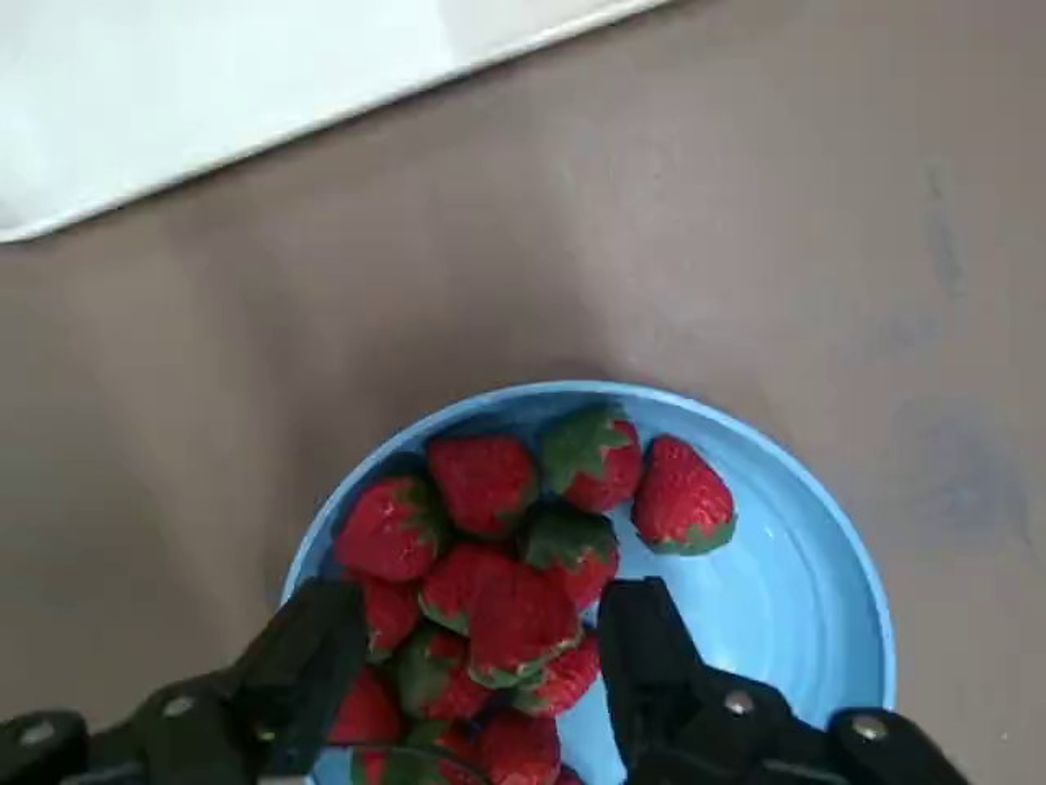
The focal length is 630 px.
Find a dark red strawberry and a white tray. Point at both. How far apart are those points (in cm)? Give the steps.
Dark red strawberry: pixel (683, 515), depth ≈ 18.5 cm
White tray: pixel (128, 97), depth ≈ 20.1 cm
Gap across the image ≈ 21.7 cm
Depth gap = 20.1 - 18.5 = 1.6 cm
Distance = sqrt(gap across the image^2 + depth gap^2) = sqrt(21.7^2 + 1.6^2) = 21.8 cm
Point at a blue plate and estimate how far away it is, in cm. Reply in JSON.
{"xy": [782, 605], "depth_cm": 21.4}
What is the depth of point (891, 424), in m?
0.21
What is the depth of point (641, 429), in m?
0.20
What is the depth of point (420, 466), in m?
0.20
